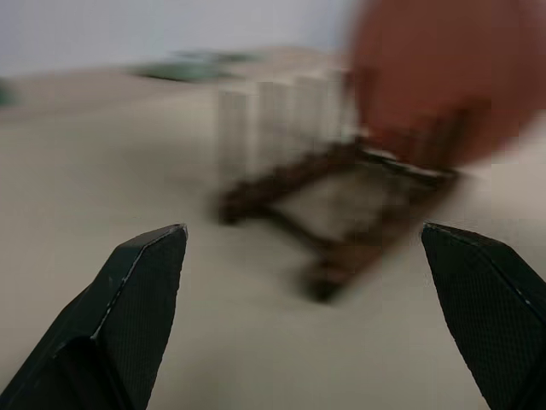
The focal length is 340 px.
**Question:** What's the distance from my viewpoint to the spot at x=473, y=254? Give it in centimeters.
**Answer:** 7.7 centimeters.

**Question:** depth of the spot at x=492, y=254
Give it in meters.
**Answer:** 0.073 meters.

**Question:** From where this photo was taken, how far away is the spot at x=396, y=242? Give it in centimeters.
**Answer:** 22.5 centimeters.

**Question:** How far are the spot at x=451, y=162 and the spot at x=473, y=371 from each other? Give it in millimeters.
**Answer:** 255 millimeters.

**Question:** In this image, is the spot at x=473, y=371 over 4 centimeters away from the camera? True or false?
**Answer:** True.

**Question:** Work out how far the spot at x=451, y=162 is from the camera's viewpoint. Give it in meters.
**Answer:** 0.293 meters.

